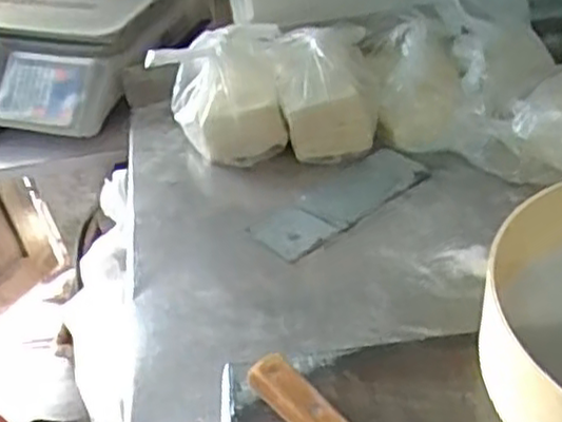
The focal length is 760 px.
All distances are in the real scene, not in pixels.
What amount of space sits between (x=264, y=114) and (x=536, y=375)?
421 mm

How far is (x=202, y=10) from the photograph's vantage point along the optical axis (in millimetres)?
1098

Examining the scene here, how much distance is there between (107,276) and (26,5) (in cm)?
52.7

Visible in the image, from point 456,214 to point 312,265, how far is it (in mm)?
150

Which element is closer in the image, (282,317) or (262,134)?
(282,317)

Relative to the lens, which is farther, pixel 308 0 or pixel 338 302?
pixel 308 0

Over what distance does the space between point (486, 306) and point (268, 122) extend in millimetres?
345

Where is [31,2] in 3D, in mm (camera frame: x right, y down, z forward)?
(-360, -301, 1117)

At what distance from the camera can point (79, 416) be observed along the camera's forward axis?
1525mm

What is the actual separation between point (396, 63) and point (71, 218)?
0.90 meters

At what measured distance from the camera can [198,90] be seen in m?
0.83

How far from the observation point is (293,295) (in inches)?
26.60

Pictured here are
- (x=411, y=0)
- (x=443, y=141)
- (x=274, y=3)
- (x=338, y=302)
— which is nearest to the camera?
(x=338, y=302)

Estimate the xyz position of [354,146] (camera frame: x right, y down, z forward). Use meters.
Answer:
(0.080, -0.071, 0.829)

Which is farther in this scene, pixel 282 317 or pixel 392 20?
pixel 392 20

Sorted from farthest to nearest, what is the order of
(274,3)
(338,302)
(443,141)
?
(274,3), (443,141), (338,302)

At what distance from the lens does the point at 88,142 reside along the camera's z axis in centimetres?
94.9

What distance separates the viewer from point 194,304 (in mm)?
688

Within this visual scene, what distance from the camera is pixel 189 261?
0.73m

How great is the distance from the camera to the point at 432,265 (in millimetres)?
679

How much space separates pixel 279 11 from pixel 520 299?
582 millimetres

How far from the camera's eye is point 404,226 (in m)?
0.73

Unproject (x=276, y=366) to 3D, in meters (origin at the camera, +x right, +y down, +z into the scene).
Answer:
(-0.003, 0.114, 0.558)
